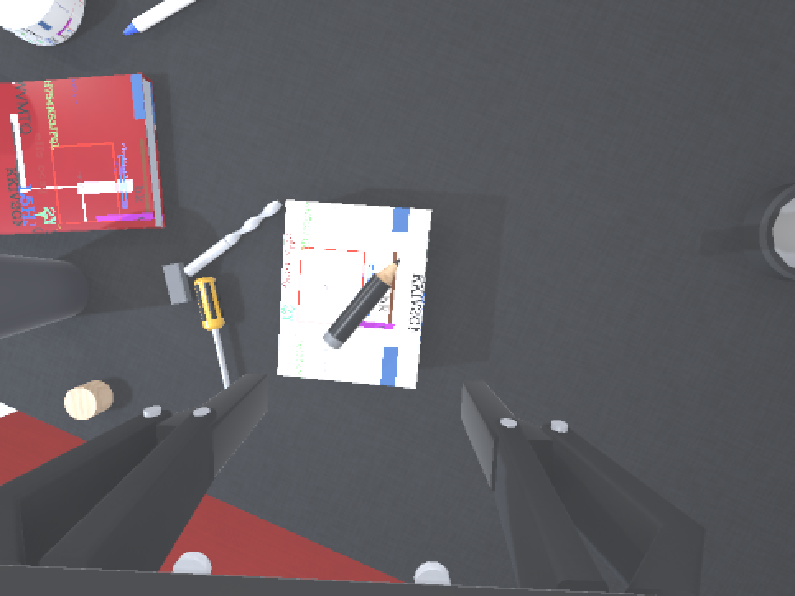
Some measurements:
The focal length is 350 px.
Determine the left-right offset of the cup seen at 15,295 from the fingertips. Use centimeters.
left 30
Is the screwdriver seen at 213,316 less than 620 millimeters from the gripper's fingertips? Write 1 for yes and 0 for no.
1
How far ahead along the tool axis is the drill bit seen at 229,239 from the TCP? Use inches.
8
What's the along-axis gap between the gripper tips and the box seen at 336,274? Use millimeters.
159
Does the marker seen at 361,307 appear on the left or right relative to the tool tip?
left
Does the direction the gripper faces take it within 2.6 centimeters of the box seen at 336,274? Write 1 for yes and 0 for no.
0
